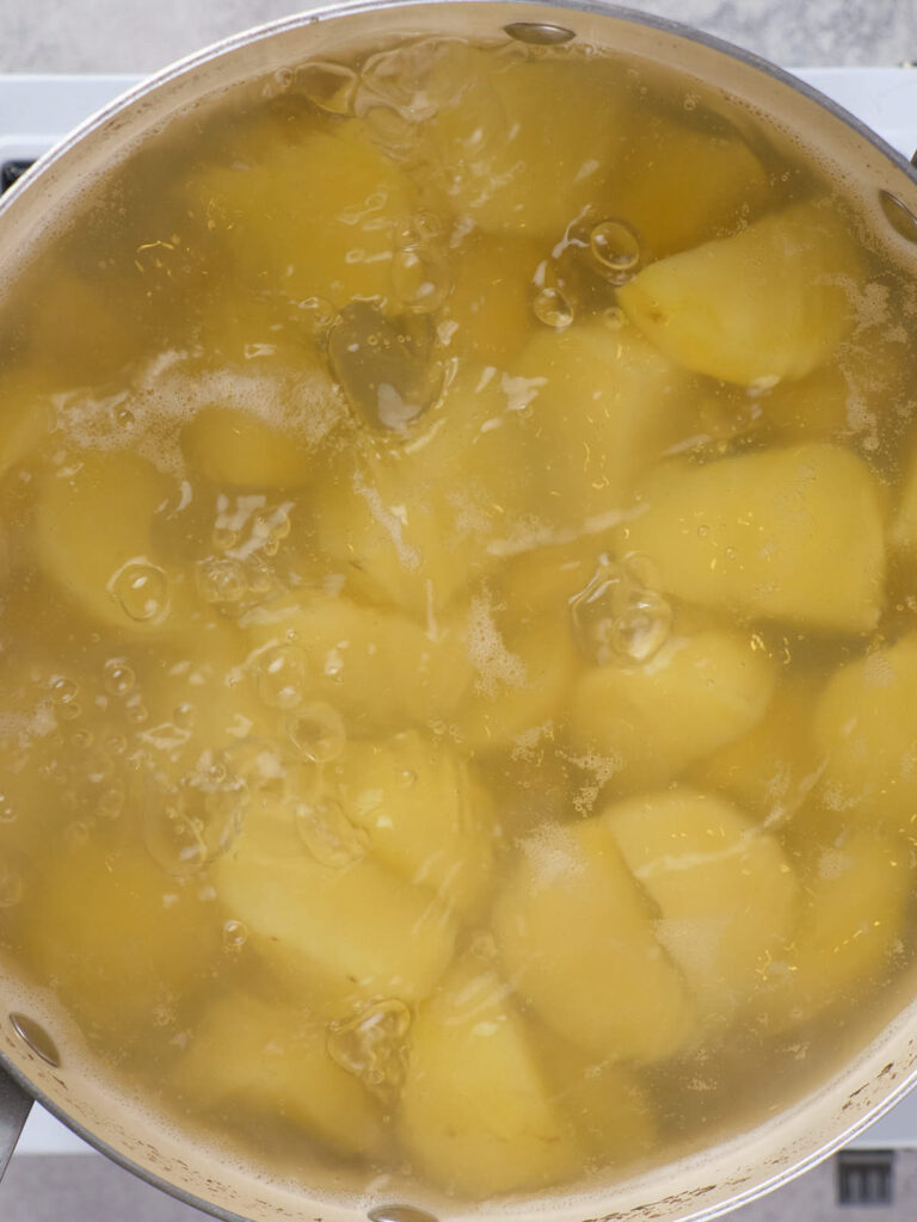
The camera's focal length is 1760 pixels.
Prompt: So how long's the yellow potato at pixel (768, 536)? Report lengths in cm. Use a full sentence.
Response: Measured along its longest side, the yellow potato at pixel (768, 536) is about 6.0 centimeters.

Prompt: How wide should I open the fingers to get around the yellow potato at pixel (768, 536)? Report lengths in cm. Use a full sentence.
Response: The yellow potato at pixel (768, 536) has a width of 4.0 centimeters.

